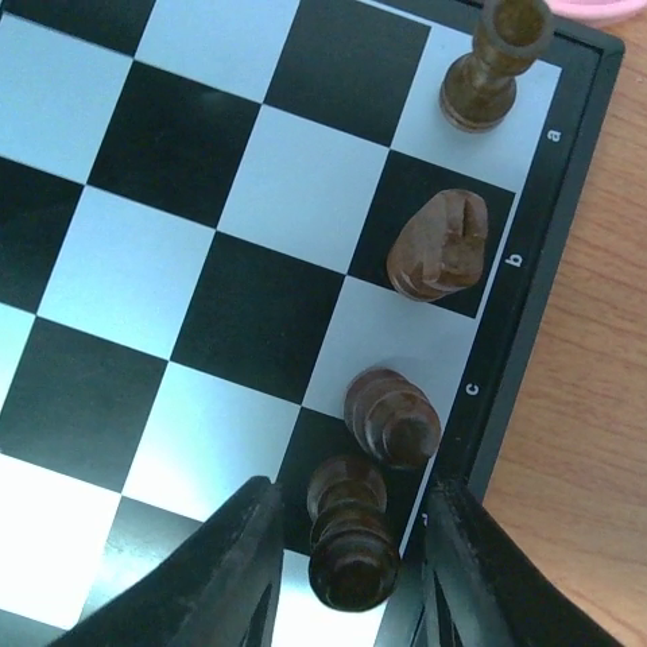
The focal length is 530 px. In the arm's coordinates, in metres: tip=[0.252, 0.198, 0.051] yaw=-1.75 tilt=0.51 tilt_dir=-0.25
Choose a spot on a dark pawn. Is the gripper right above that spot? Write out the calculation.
Dark pawn: at (355, 565)
Going straight down, the gripper lands at: (359, 509)
Offset right in the picture ≈ -0.002 m
Offset up in the picture ≈ 0.000 m
Picture right, in the arm's axes = (cos(yaw), sin(yaw)) = (cos(-1.75), sin(-1.75)) = (-0.178, -0.984)
Picture up, in the arm's axes = (-sin(yaw), cos(yaw)) = (0.984, -0.178)
Move = offset right × picture right + offset up × picture up = -0.002 × (-0.178, -0.984) + 0.000 × (0.984, -0.178) = (0.000, 0.002) m
Target = tip + move = (0.252, 0.198) + (0.000, 0.002) = (0.252, 0.200) m
Length of the move = √(0.000² + 0.002²) = 0.002 m
Lined up (within 0.02 m)? 0.002 < 0.02, so yes
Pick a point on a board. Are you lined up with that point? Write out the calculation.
Board: at (171, 188)
Going straight down, the gripper lands at: (359, 509)
Offset right in the picture ≈ -0.044 m
Offset up in the picture ≈ 0.066 m
Picture right, in the arm's axes = (cos(yaw), sin(yaw)) = (cos(-1.75), sin(-1.75)) = (-0.178, -0.984)
Picture up, in the arm's axes = (-sin(yaw), cos(yaw)) = (0.984, -0.178)
Move = offset right × picture right + offset up × picture up = -0.044 × (-0.178, -0.984) + 0.066 × (0.984, -0.178) = (0.073, 0.032) m
Target = tip + move = (0.252, 0.198) + (0.073, 0.032) = (0.325, 0.230) m
Length of the move = √(0.073² + 0.032²) = 0.080 m
Lined up (within 0.02 m)? 0.080 ≥ 0.02, so no
